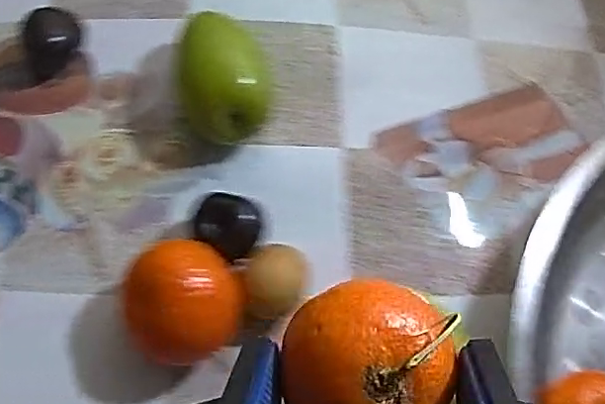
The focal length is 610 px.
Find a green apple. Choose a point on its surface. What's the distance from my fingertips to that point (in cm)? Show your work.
Where the fingertips would meet: at (360, 351), depth ≈ 13.1 cm
Green apple: at (221, 65), depth ≈ 21.0 cm
Ahead = object depth - fingertip depth = 21.0 - 13.1 = 7.9 cm
Right of the fingertips ≈ -5.0 cm
Down from the fingertips ≈ -8.0 cm
Total distance = √(ahead² + right² + down²) = √(7.9² + (-5.0)² + (-8.0)²) = 12.3 cm
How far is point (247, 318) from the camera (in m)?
0.21
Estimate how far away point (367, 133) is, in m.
0.25
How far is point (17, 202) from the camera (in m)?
0.21
